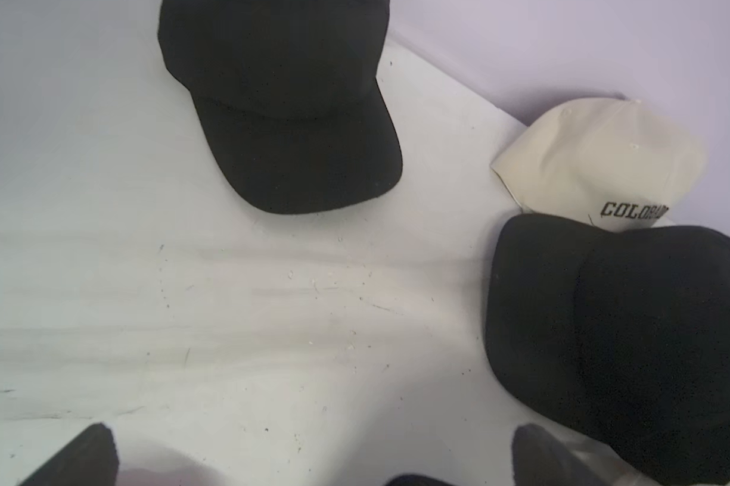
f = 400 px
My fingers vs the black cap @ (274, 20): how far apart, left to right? 1.3 inches left to line up with the black cap @ (274, 20).
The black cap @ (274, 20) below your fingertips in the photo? No.
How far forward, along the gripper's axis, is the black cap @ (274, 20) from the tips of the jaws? 10.5 inches along the approach axis.
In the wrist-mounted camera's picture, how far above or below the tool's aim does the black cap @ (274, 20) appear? 3.0 inches up relative to the gripper axis.
